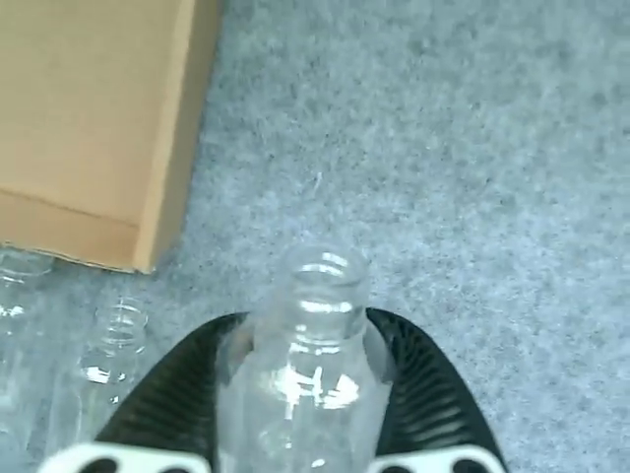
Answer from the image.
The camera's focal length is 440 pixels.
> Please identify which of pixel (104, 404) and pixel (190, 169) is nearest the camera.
Pixel (190, 169).
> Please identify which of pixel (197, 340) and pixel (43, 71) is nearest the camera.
Pixel (197, 340).
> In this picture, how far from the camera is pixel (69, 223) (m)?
Approximately 0.174 m.
